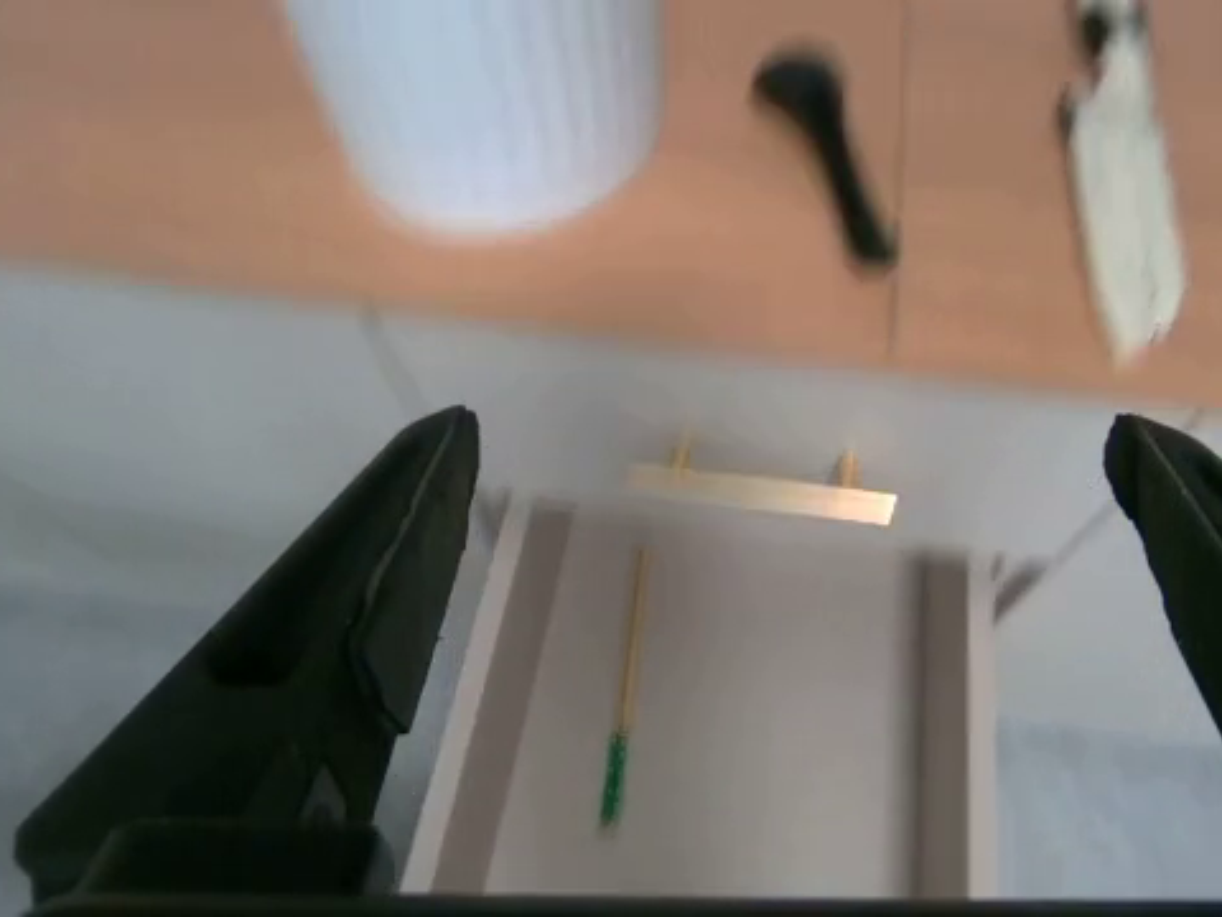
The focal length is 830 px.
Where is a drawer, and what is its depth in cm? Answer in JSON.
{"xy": [810, 747], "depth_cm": 67.7}
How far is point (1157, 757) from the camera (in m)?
1.015
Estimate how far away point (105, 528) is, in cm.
68.5
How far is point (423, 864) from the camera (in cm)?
50.4
